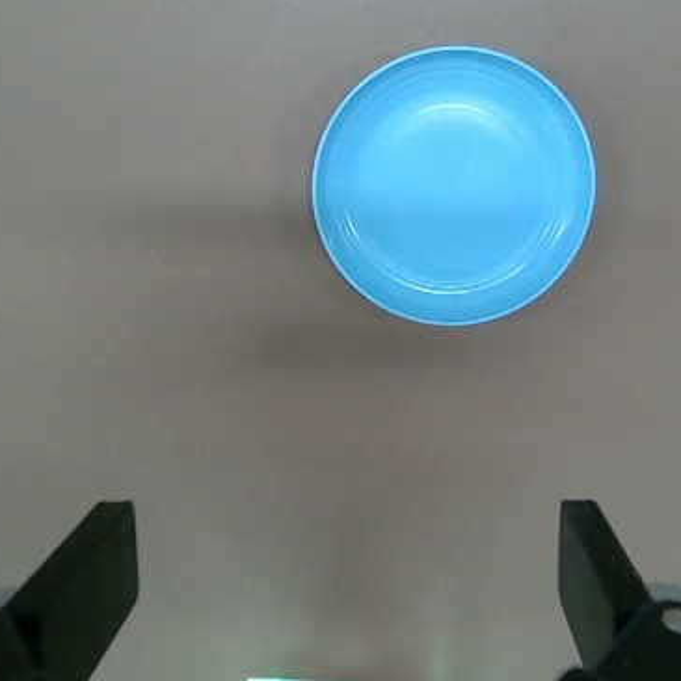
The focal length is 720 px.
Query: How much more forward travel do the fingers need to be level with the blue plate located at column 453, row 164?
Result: 36.1 cm
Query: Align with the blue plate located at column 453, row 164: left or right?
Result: Right
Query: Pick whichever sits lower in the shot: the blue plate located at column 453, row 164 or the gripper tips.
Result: The gripper tips
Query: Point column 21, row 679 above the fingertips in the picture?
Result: No
